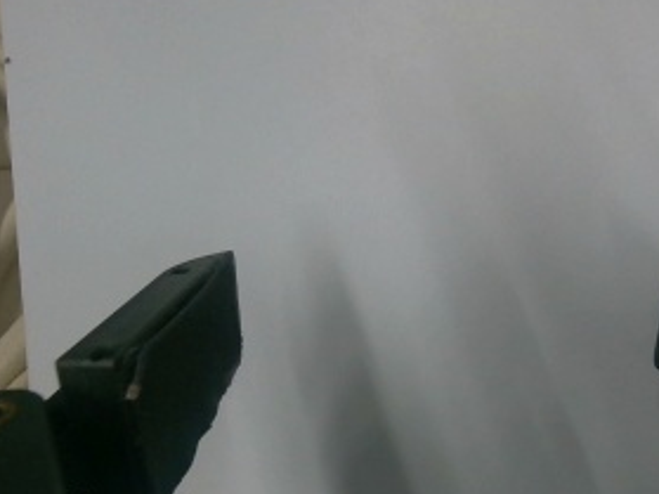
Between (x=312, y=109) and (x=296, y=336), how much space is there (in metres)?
0.07

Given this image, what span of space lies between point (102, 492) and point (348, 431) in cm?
6.7

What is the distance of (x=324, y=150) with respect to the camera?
0.15 m

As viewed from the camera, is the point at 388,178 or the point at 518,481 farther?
the point at 388,178

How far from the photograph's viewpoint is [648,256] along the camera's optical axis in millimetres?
128

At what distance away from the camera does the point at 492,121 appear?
149 mm

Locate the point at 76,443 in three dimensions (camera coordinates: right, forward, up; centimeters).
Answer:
(-3.1, 6.8, -2.5)

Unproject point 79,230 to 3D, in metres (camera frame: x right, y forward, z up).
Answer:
(-0.072, 0.159, 0.005)

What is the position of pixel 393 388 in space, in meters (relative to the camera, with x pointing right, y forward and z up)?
(0.016, 0.128, -0.036)

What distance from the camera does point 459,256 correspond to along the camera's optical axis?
137mm

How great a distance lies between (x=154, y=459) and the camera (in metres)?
0.07

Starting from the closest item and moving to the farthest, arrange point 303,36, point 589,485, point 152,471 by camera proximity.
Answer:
point 152,471 → point 589,485 → point 303,36

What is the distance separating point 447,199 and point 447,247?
0.01 m

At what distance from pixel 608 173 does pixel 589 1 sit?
0.209ft

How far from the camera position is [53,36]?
0.615ft

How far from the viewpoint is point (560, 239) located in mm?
133

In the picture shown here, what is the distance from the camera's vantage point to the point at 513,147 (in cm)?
14.5

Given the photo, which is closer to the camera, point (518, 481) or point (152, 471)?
point (152, 471)

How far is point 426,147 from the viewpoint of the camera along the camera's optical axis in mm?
150

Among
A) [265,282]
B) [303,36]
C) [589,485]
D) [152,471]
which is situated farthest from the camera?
[303,36]

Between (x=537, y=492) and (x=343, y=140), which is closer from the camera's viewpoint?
(x=537, y=492)

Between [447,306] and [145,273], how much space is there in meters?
0.08

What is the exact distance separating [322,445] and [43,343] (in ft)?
0.27
